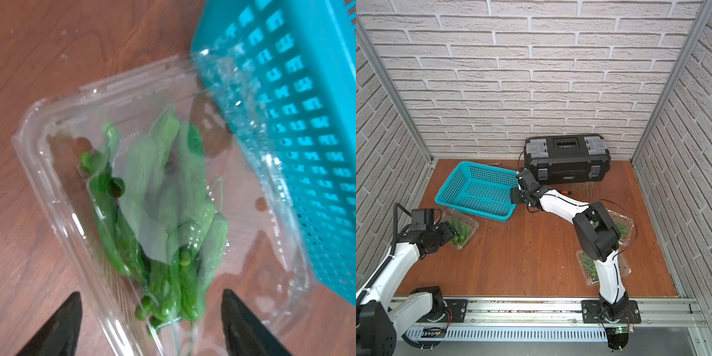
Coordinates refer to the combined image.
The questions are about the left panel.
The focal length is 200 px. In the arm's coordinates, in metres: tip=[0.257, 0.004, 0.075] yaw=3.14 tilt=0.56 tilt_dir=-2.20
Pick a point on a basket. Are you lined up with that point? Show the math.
Basket: at (335, 154)
Spot straight below the gripper: (127, 248)
Offset right in the picture ≈ 0.103 m
Offset up in the picture ≈ 0.063 m
Picture right, in the arm's axes = (cos(yaw), sin(yaw)) = (cos(3.14), sin(3.14)) = (-1.000, 0.002)
Picture up, in the arm's axes = (-sin(yaw), cos(yaw)) = (-0.002, -1.000)
Move = offset right × picture right + offset up × picture up = 0.103 × (-1.000, 0.002) + 0.063 × (-0.002, -1.000) = (-0.103, -0.063) m
New position = tip + move = (0.257, 0.004) + (-0.103, -0.063) = (0.154, -0.059) m
Distance to move = √((-0.103)² + (-0.063)²) = 0.121 m
Lined up (within 0.02 m)? 0.121 ≥ 0.02, so no
